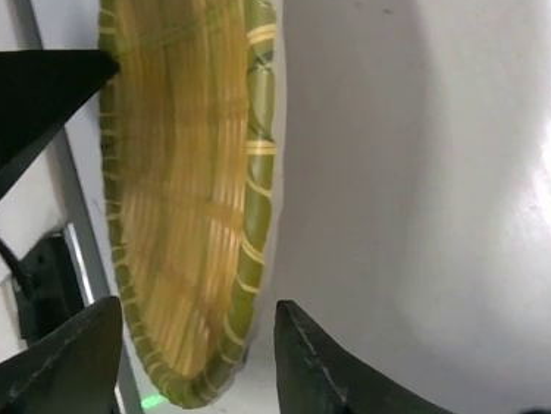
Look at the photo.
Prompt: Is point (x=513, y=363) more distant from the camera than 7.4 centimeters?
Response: yes

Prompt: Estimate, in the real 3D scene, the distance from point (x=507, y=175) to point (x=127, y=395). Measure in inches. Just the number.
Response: 7.9

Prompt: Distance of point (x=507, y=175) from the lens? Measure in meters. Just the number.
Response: 0.130

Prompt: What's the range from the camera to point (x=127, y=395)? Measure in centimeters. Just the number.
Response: 26.1

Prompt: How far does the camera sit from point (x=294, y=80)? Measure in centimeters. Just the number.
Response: 17.1

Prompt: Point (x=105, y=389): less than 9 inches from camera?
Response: yes

